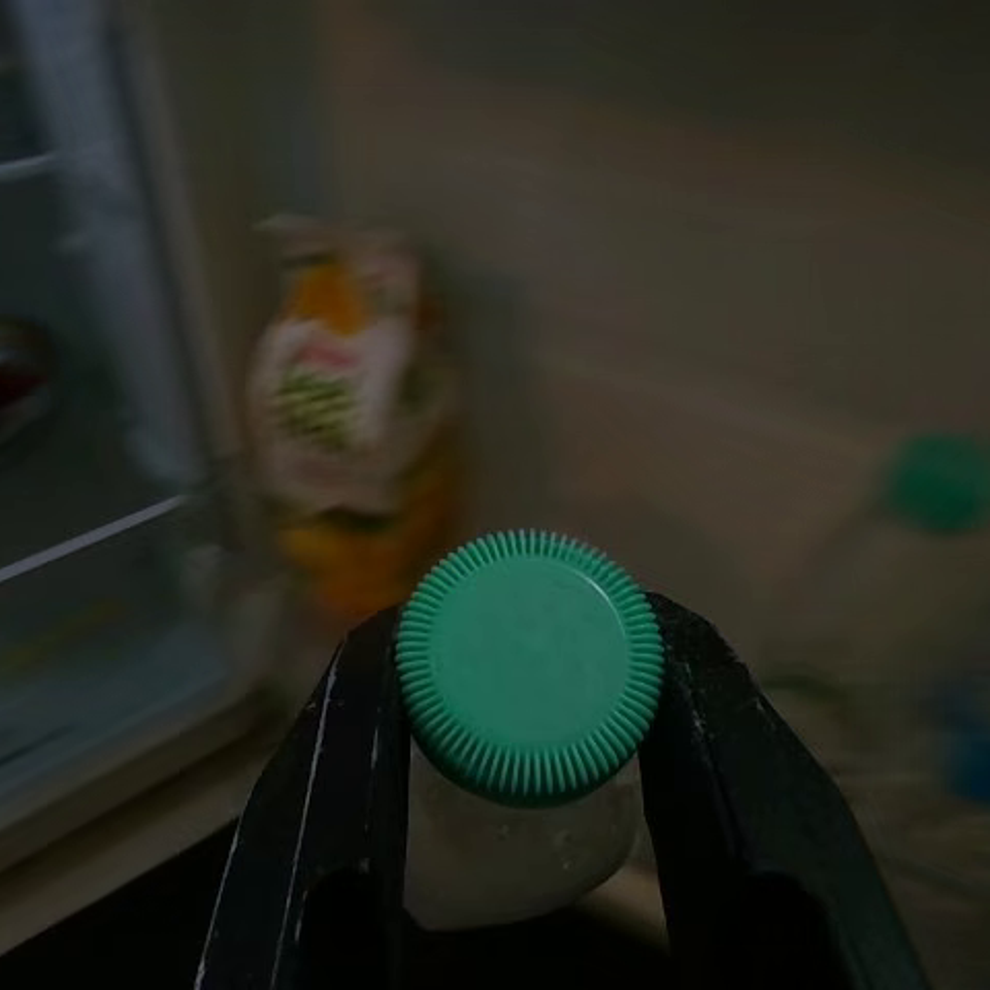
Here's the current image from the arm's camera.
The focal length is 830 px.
1. I'd like to know the width of the green cap.
0.028 metres
2. How far is the green cap from where the picture was taken?
0.086 metres
